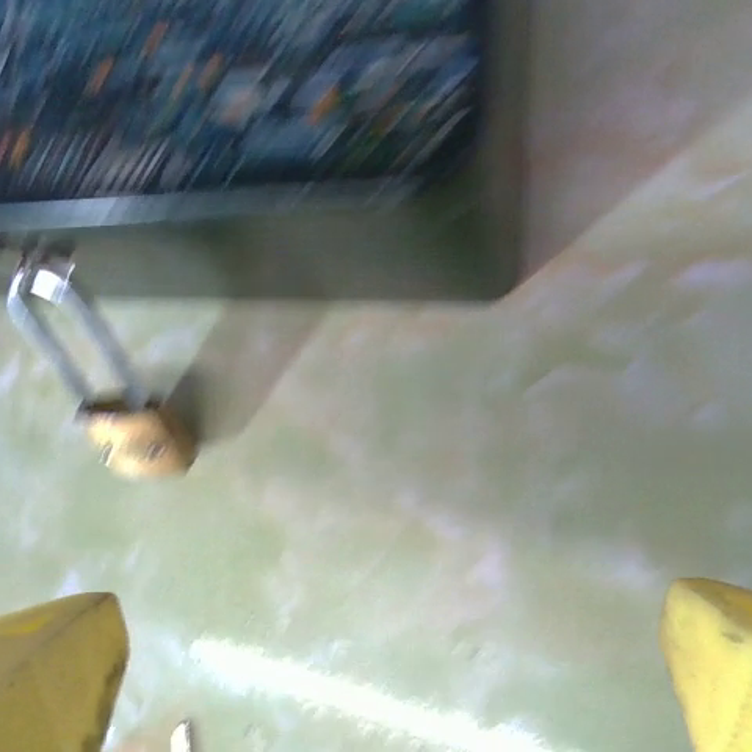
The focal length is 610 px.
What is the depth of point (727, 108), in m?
0.16
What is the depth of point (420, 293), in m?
0.17
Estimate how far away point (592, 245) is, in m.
0.17
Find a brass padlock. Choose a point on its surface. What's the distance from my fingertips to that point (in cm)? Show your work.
Where the fingertips would meet: at (391, 615), depth ≈ 9.3 cm
Brass padlock: at (141, 439), depth ≈ 18.5 cm
Forward = object depth - fingertip depth = 18.5 - 9.3 = 9.2 cm
Right of the fingertips ≈ -7.4 cm
Down from the fingertips ≈ -1.8 cm
Straight-line distance = √(forward² + right² + down²) = √(9.2² + (-7.4)² + (-1.8)²) = 11.9 cm
